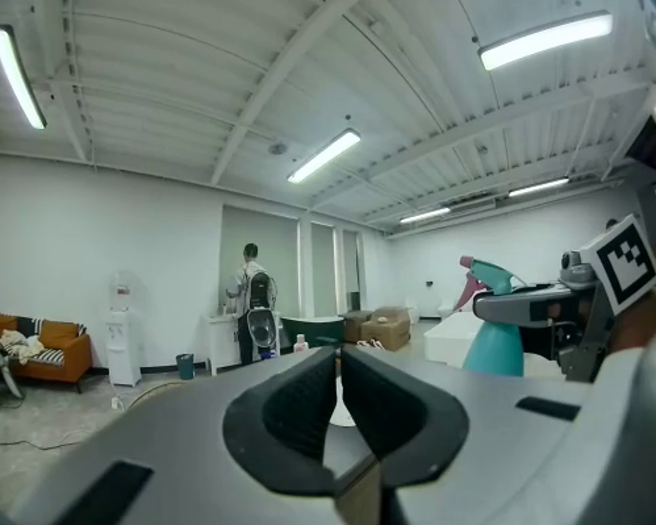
Q: Which lies at a shorter distance from the camera: the bottle near (494, 330) or the point at (159, 241)?
A: the bottle near (494, 330)
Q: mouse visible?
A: nope
Q: how far the point at (247, 98) from the point at (229, 198)
Measure in metres.
A: 1.83 metres
